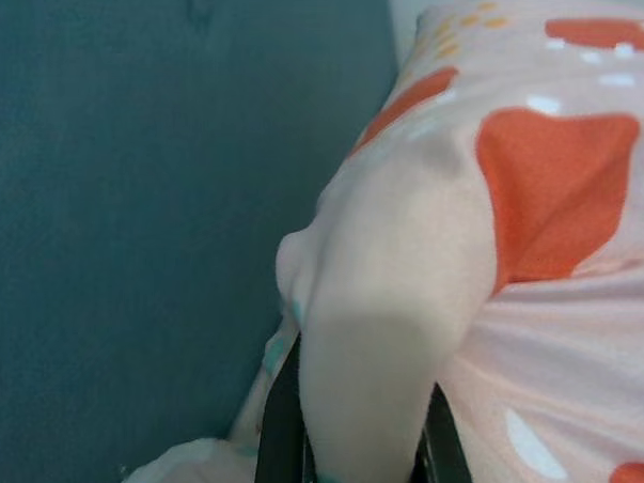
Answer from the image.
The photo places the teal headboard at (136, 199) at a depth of 25 cm.
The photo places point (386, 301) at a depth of 6 cm.
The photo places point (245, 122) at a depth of 32 cm.
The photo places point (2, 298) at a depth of 20 cm.
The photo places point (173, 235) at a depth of 27 cm.
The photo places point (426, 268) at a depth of 6 cm.
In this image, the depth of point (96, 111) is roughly 23 cm.
